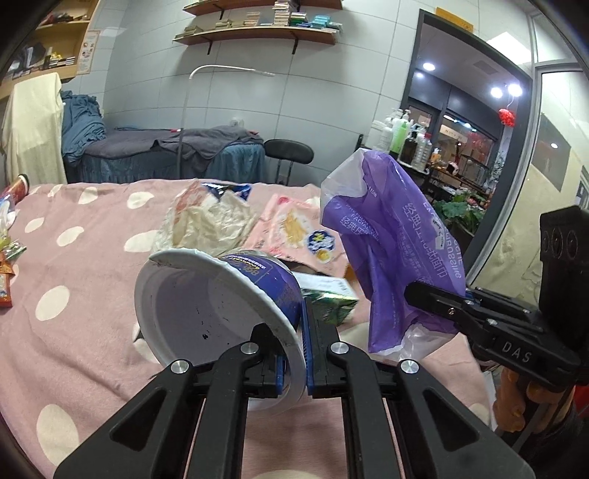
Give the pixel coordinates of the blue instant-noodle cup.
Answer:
[236,295]

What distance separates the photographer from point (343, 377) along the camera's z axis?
6.8cm

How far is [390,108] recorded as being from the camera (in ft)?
3.613

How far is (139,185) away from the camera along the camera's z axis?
45.2cm

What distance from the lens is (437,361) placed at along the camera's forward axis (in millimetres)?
184

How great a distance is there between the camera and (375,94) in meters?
1.084

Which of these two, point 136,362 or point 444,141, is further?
point 444,141

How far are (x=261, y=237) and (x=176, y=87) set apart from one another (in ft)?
6.282

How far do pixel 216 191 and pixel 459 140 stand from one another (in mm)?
4909

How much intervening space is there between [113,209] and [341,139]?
4.228 feet

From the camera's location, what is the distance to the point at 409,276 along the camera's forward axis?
140 millimetres

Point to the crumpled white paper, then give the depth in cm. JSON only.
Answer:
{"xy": [210, 225], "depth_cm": 24.6}

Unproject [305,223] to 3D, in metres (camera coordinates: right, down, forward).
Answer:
(0.013, -0.033, 0.304)

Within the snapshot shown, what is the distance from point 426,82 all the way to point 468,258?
3.698 meters

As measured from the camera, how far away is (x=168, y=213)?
0.216 m

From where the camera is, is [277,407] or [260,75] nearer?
[277,407]

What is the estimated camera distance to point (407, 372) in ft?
0.203

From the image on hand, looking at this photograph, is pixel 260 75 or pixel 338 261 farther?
pixel 260 75

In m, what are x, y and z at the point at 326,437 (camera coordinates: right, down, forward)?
(0.022, 0.136, 0.119)
